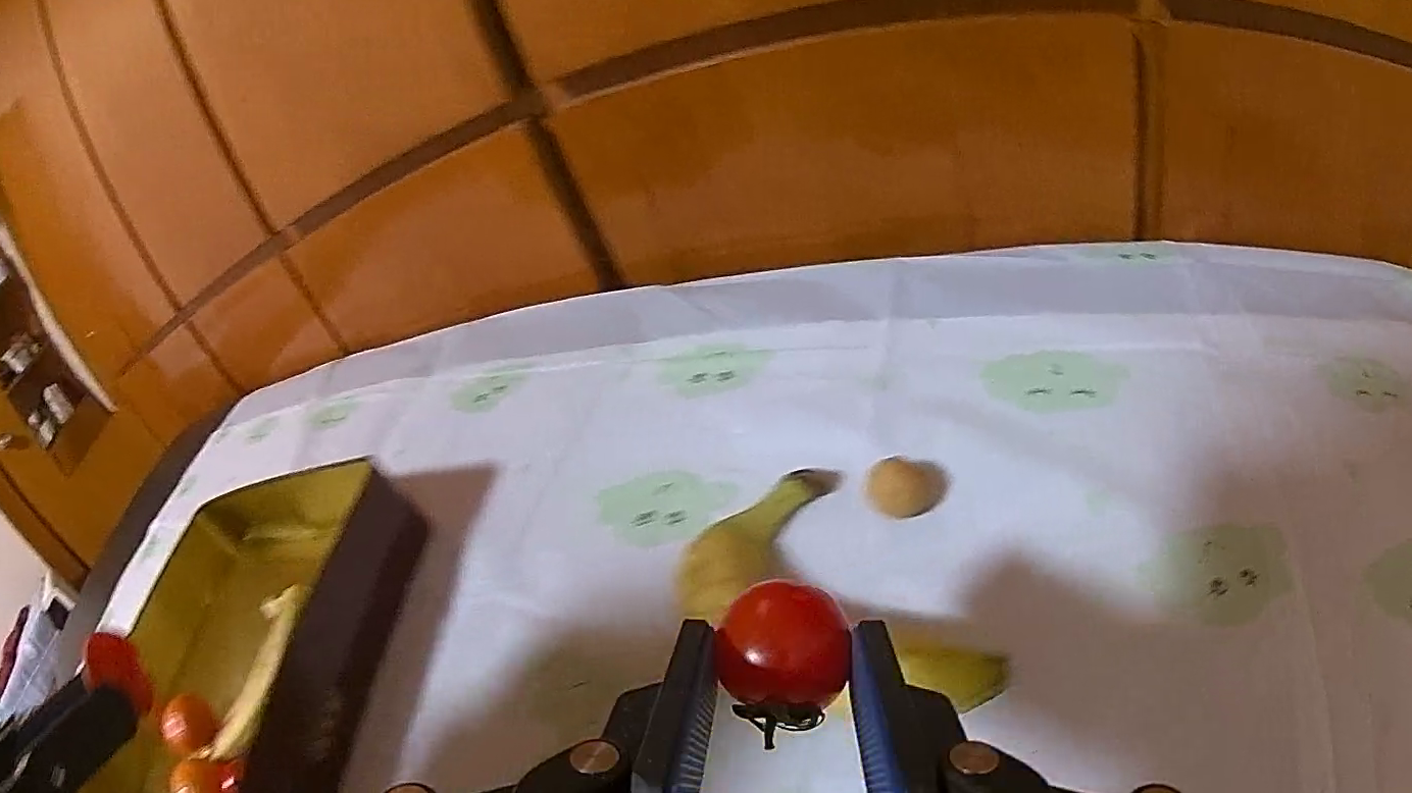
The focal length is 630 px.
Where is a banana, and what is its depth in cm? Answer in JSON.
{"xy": [729, 558], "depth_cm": 22.8}
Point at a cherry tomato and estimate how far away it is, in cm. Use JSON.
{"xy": [780, 640], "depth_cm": 11.2}
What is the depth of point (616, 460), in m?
0.313
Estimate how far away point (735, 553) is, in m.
0.230
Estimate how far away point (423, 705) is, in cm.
23.5
